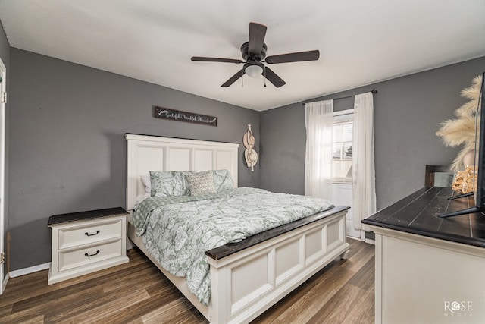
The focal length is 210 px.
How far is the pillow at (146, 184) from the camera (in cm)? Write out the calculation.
Opposite edges: (146, 174), (148, 194)
Physical span ≈ 28.9 cm
Span in pixels = √((148 − 146)² + (194 − 174)²) = 20 px
Depth = focal length × physical span ÷ span in pixels = 210 × 28.9 ÷ 20 = 303.4 cm
